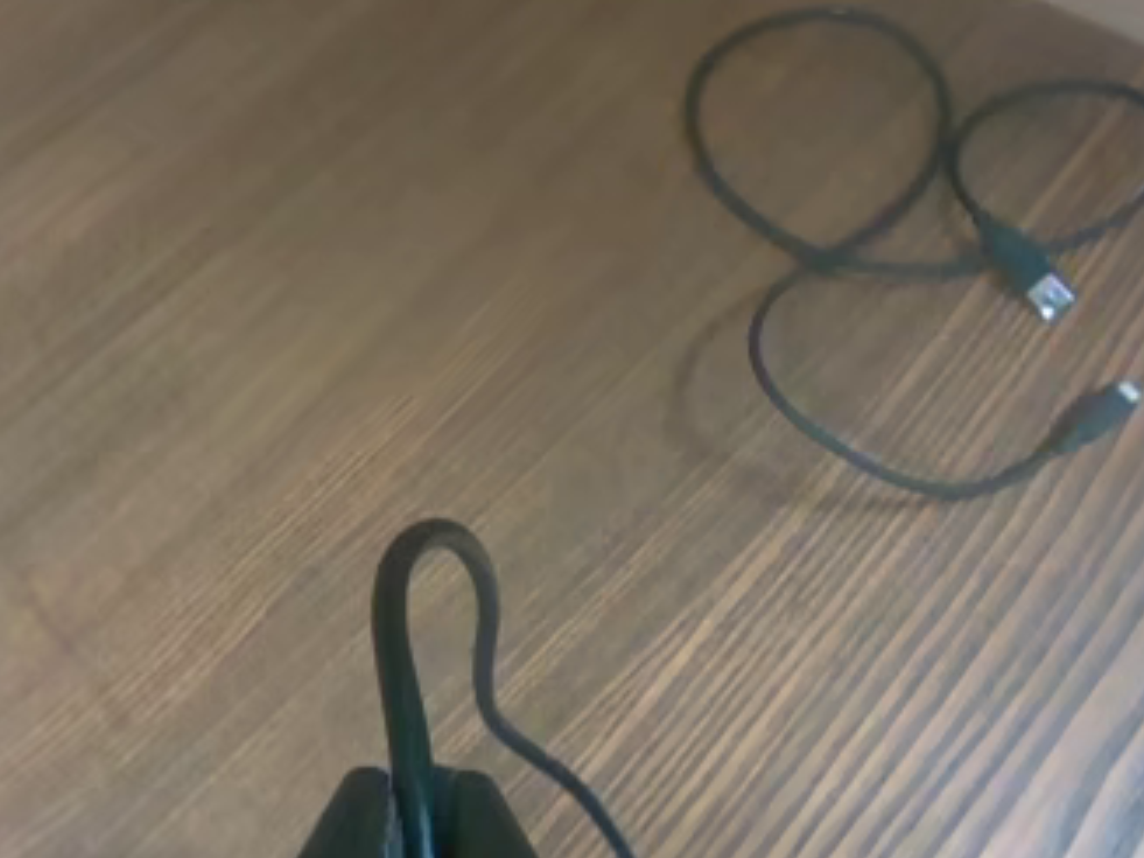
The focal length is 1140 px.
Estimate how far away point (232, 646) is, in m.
0.410
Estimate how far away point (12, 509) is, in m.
0.450
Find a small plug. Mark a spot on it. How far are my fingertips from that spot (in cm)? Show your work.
Where the fingertips would meet: pixel (419, 824), depth ~ 9.5 cm
Small plug: pixel (1019, 257), depth ~ 43.6 cm
Forward = object depth - fingertip depth = 43.6 - 9.5 = 34.1 cm
Right of the fingertips ~ 23.1 cm
Down from the fingertips ~ -9.3 cm
Total distance = sqrt(forward**2 + right**2 + down**2) = sqrt(34.1**2 + 23.1**2 + (-9.3)**2) = 42.2 cm
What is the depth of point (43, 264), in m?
0.512
